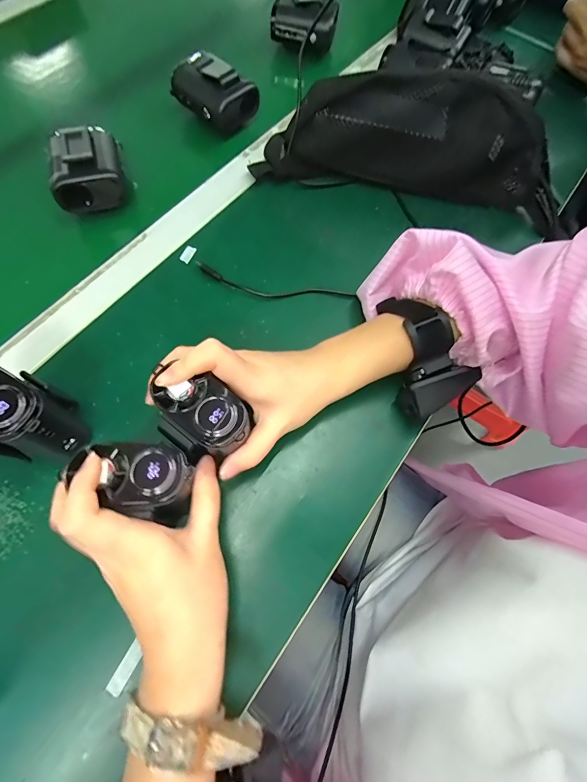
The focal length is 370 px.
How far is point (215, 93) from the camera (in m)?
0.404
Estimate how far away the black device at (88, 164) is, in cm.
37.8
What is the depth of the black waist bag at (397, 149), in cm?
38.0
